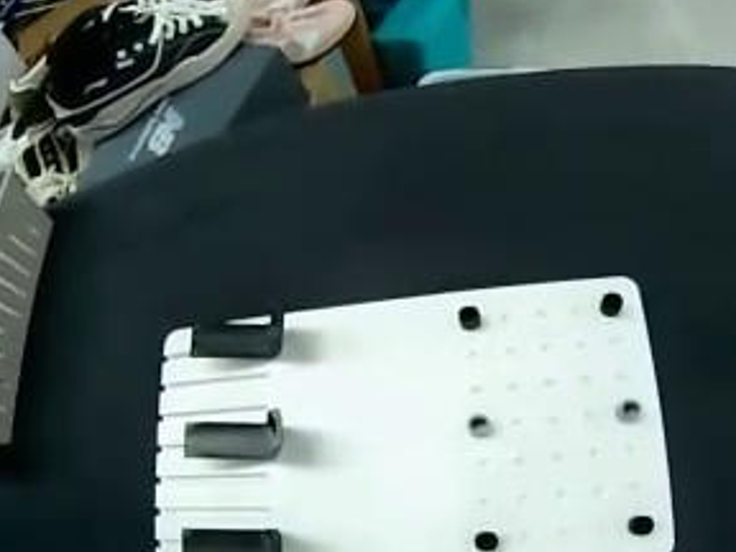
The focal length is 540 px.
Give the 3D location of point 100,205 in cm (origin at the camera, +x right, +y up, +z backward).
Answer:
(-24.0, 7.3, -44.5)

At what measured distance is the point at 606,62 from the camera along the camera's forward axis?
1.37 m

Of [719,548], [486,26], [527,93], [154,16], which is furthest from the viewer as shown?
[486,26]

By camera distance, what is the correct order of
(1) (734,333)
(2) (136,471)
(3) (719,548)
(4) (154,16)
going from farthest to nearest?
1. (4) (154,16)
2. (2) (136,471)
3. (1) (734,333)
4. (3) (719,548)

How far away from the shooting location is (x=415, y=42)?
1.10 meters

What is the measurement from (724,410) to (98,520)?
0.40m

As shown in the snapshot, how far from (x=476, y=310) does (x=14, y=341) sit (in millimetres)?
375

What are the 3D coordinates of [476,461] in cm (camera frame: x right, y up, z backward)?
(5.6, -9.5, -26.2)

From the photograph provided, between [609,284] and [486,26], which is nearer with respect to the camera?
[609,284]

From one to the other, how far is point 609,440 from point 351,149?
0.26 metres

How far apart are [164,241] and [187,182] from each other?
2.17 inches

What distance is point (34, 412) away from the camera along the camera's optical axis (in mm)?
366

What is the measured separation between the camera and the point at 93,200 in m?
0.45

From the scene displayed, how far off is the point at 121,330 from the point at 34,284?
133 millimetres

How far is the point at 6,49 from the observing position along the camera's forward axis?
138.7 cm

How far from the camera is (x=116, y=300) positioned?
388 mm

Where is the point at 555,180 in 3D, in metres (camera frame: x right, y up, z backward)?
(0.121, 0.066, -0.336)

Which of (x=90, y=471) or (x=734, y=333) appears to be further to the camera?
(x=90, y=471)

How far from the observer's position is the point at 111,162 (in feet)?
2.17

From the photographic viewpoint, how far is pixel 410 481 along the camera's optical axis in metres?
0.27

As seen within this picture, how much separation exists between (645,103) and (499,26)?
52.86 inches

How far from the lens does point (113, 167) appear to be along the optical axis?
0.65m

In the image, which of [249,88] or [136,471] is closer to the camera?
[136,471]
